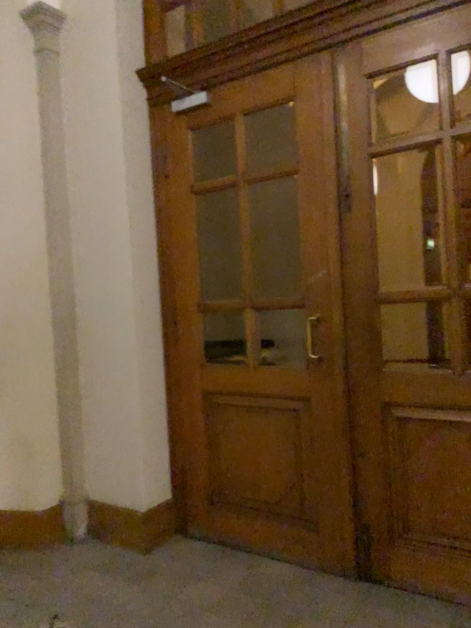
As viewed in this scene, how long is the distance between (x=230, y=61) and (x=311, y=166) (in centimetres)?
76

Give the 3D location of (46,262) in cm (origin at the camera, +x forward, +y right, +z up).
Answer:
(328, -117, 28)

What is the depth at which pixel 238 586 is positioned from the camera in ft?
8.58

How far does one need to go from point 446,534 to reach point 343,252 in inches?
55.0

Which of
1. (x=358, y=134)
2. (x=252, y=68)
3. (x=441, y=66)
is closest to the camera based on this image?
(x=441, y=66)

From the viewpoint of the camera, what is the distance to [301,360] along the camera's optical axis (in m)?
2.71

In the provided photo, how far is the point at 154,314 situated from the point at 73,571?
1.50m

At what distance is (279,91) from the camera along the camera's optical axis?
279cm

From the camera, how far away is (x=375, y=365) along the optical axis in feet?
8.34

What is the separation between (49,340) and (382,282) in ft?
6.71

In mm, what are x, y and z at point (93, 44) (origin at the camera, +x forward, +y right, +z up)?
(3236, -870, 1619)

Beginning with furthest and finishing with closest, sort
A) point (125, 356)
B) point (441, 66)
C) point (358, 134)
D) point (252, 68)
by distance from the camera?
point (125, 356) > point (252, 68) > point (358, 134) > point (441, 66)

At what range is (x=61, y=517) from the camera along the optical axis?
327 centimetres

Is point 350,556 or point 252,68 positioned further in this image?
point 252,68

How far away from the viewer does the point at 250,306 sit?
113 inches

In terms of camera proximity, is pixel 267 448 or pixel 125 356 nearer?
pixel 267 448

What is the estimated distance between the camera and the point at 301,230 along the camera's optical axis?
2693 millimetres

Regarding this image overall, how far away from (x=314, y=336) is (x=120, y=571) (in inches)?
64.4

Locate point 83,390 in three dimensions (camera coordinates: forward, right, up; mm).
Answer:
(3340, -960, -527)

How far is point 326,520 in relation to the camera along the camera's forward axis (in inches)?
106

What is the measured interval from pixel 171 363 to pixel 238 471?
29.9 inches

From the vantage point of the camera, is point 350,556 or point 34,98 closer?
point 350,556

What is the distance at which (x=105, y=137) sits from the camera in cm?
312
